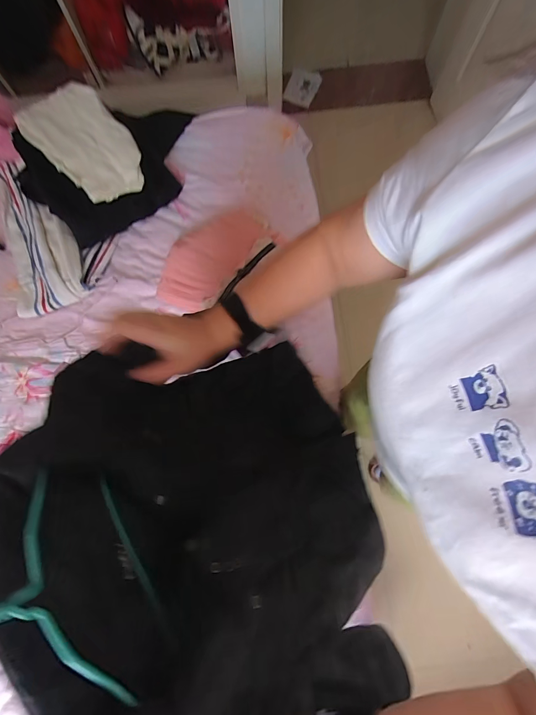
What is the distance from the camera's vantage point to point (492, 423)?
0.675 feet

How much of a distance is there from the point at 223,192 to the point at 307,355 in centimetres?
55.7

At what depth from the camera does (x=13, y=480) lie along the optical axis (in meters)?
0.23

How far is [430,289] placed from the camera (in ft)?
0.75

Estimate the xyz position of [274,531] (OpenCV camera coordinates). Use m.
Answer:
(0.010, 0.264, 0.462)

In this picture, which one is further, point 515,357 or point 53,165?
point 53,165

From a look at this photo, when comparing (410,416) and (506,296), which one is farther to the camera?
(410,416)

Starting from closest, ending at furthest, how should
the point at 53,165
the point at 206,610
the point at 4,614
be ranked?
the point at 4,614 < the point at 206,610 < the point at 53,165

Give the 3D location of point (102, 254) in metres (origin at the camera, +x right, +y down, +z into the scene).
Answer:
(-0.448, -0.276, 0.883)

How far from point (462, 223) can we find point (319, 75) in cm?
210.3

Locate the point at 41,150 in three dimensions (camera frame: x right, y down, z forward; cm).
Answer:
(-54.5, -49.6, 80.0)

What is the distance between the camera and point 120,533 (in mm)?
298

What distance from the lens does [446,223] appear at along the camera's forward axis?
21.0cm

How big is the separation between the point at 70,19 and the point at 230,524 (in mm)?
1830

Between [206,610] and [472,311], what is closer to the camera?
[472,311]

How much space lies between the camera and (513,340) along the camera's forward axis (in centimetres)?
19.3

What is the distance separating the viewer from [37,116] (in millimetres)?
792

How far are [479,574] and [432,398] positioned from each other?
0.430 ft

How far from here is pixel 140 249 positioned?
35.56 inches

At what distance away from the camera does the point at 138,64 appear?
57.31 inches

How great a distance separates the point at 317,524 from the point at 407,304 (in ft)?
1.50

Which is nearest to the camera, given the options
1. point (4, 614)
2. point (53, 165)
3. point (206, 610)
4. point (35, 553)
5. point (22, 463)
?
point (4, 614)

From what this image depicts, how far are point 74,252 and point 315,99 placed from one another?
1.60m
